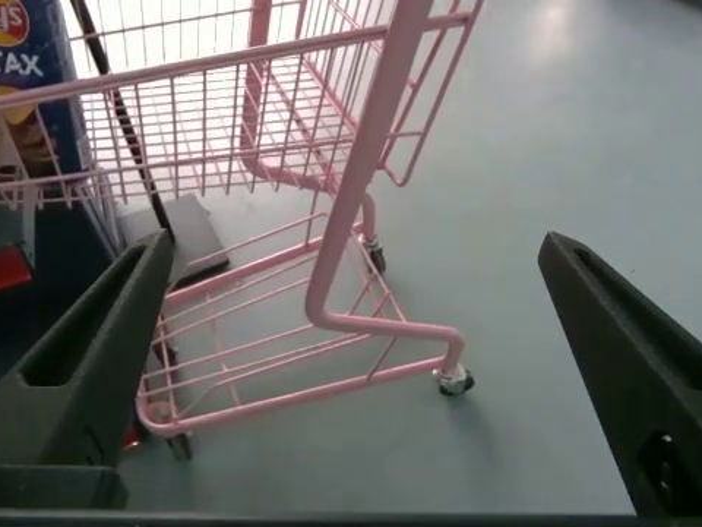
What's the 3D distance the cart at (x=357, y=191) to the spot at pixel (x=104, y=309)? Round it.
42 cm.

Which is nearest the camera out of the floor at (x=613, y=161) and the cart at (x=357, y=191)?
The cart.

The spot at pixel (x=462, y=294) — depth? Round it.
124 cm.

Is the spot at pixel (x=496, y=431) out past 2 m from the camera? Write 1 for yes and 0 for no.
0

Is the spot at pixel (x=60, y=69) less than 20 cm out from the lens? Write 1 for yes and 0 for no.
0

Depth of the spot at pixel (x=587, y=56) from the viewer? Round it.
207 cm.

